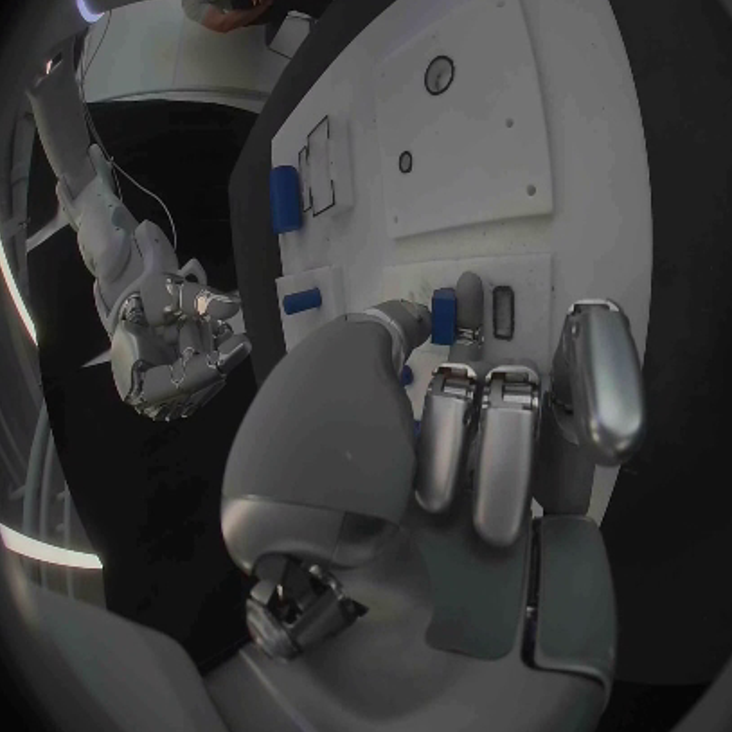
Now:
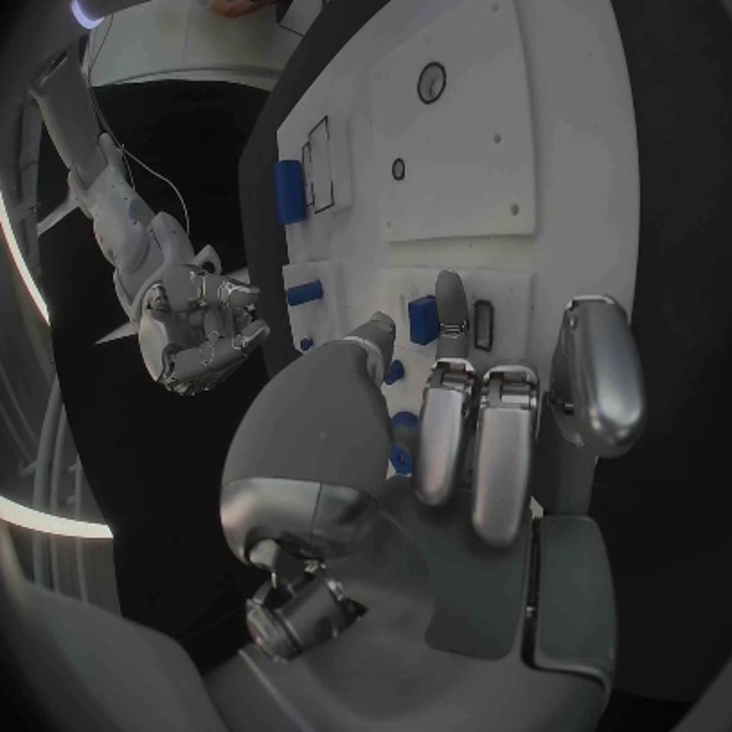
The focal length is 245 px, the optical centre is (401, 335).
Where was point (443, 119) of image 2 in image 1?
[452, 108]
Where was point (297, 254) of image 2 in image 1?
[292, 264]
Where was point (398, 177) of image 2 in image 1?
[405, 170]
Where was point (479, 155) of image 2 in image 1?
[491, 140]
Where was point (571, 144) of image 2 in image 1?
[581, 126]
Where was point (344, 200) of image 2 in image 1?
[345, 200]
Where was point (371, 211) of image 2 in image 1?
[374, 209]
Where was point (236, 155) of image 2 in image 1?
[225, 176]
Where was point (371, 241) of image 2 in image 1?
[374, 241]
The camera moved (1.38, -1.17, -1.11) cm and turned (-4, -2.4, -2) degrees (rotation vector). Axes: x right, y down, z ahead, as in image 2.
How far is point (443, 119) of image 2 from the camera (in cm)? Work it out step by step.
In image 1: (452, 108)
Lens distortion: too large to triangulate
Estimated depth ≈ 11.7 cm
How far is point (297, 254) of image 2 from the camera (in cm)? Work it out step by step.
In image 1: (292, 264)
Lens distortion: too large to triangulate
Estimated depth ≈ 30.9 cm
